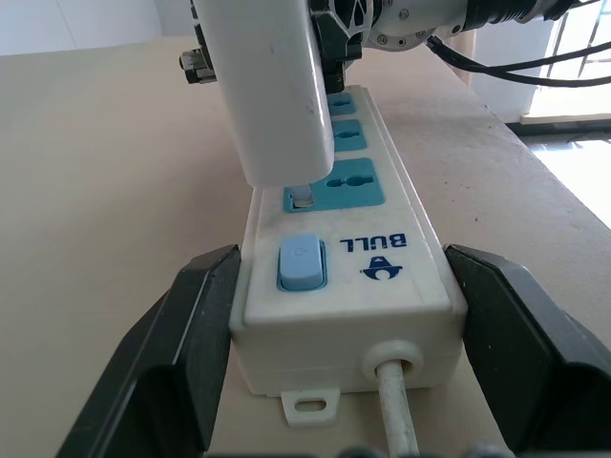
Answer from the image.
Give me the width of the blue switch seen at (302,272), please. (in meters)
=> approx. 0.011 meters
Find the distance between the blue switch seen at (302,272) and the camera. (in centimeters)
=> approx. 9.1 centimeters
